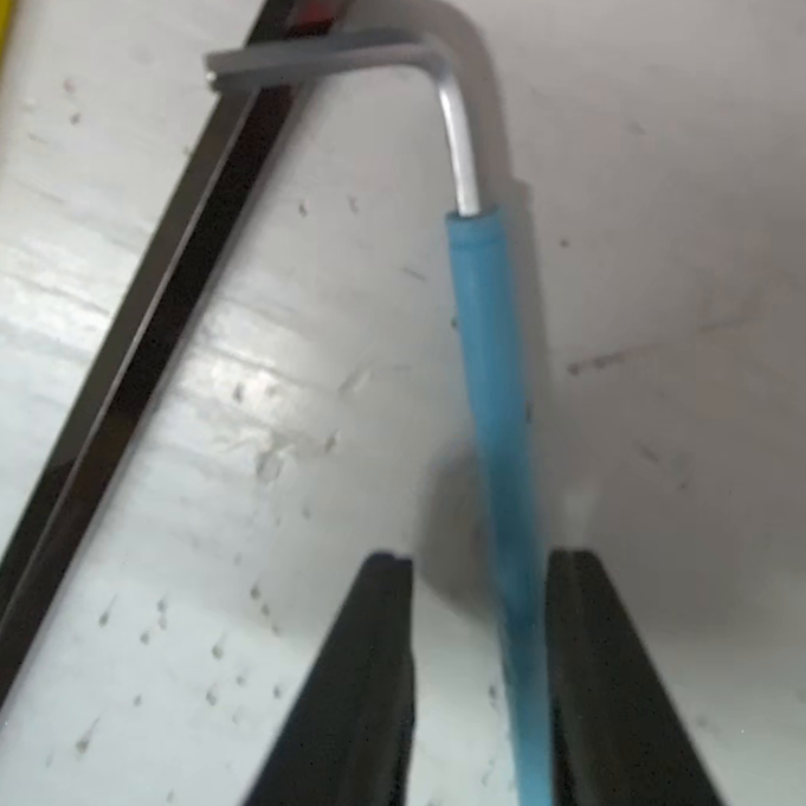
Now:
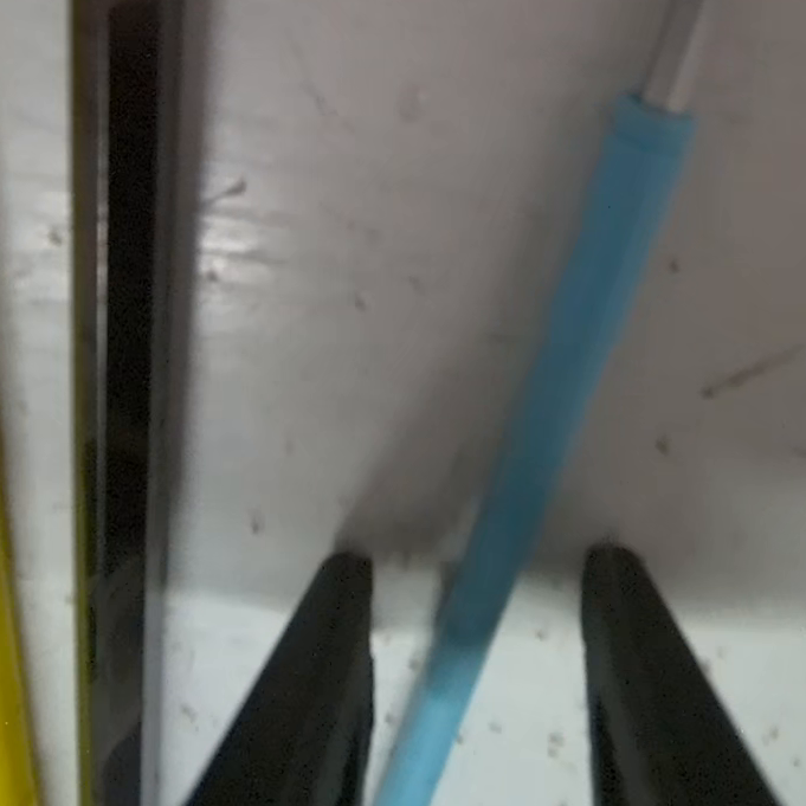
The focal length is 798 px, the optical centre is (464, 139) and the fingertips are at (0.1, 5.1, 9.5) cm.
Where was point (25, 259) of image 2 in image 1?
[36, 98]
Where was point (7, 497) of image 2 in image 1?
out of view
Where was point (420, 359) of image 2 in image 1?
[344, 276]
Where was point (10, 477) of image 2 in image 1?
out of view
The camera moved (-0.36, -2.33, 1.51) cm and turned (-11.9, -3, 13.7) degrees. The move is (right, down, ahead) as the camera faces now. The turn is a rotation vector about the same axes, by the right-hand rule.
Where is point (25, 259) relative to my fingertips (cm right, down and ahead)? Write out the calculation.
Same point in image 1: (36, 98)
Lens distortion: small
Without the rotation = (36, 98) rotated by (11.9, 3, -13.7) degrees = (63, 31)
Disparity in y = 31 - 259 = -228 px
Pixels from centre = 31 - 139 = -108 px
Depth = (focal length * move down - pixels from centre * move ahead) / disparity = (798 * (-2.33) - (-108) * 1.51) / (-228) = (-1859.34 - (-163.08)) / (-228) = -1696.26 / (-228) = 7.4 cm
Right of the camera = (x - centre x) * depth / focal length = (25 - 464) * 7.4 / 798 = -4.1 cm
Down from the camera = (y - centre y) * depth / focal length = (259 - 139) * 7.4 / 798 = 1.1 cm
Offset = (right, down, depth) - fingertips = (-4.1, 1.1, 7.4) - (0.1, 5.1, 9.5) = (-4.2, -4.0, -2.1) cm
Between the fingers? no
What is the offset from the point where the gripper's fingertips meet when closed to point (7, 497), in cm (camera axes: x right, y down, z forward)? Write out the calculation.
Same point in image 1: out of view, so can't triangulate
Depth by eye ~ 8.8 cm
Right of the camera ~ -5.0 cm
Down from the camera ~ 3.7 cm
Offset = (right, down, depth) - fingertips = (-5.0, 3.7, 8.8) - (0.1, 5.1, 9.5) = (-5.1, -1.4, -0.7) cm
Between the fingers? no
